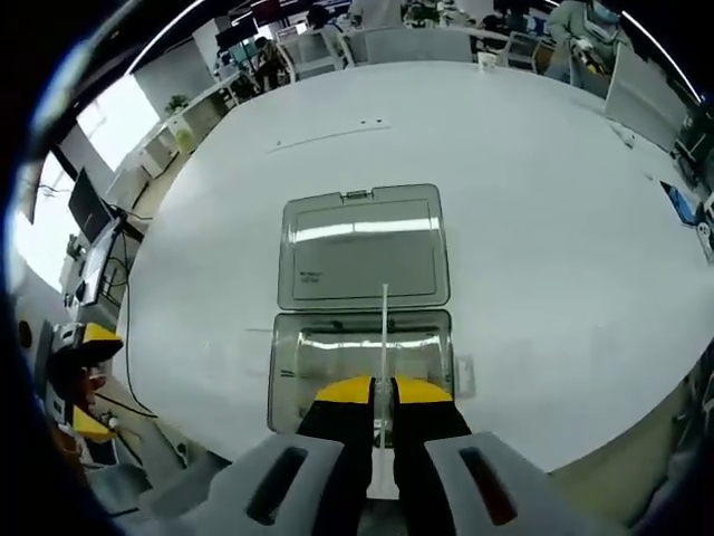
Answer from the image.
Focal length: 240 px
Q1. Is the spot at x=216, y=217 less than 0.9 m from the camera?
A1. yes

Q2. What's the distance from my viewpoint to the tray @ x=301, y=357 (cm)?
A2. That's 23.7 cm.

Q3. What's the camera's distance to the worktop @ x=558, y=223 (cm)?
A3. The depth is 25.6 cm.

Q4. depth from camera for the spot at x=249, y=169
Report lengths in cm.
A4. It's 43.3 cm away.

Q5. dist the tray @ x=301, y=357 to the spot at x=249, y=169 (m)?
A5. It comes to 0.428 m.

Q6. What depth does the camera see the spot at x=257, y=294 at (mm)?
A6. The spot at x=257, y=294 sits about 284 mm away.

